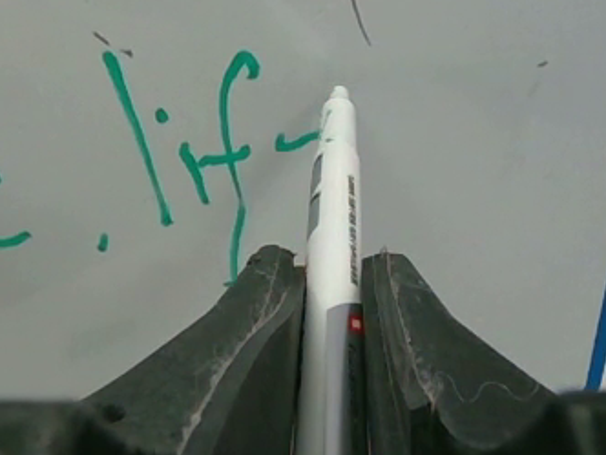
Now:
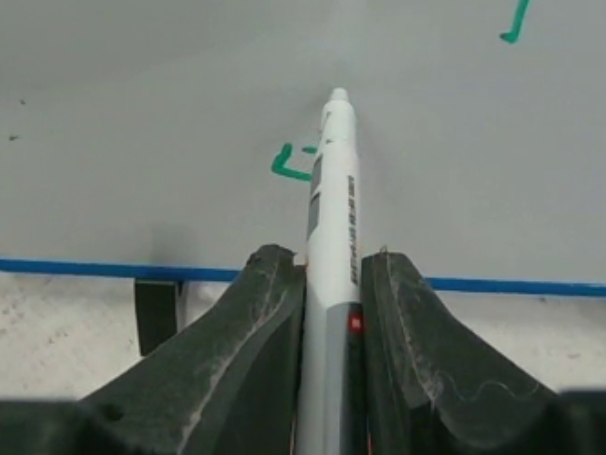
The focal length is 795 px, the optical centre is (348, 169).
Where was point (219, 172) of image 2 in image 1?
hidden
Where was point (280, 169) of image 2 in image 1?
hidden
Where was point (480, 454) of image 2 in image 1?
on the gripper
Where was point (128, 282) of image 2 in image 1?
out of view
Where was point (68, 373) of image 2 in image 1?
out of view
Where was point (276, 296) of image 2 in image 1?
on the gripper
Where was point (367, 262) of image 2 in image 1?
on the gripper
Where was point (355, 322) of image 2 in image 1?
on the gripper
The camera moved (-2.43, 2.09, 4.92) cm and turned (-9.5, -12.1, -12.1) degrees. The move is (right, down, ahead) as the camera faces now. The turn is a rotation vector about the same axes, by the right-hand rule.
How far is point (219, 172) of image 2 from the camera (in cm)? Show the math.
Same point in image 1: hidden, so can't triangulate
Depth ~ 22.7 cm
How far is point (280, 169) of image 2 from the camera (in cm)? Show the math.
Same point in image 1: hidden, so can't triangulate
Depth ~ 22.4 cm
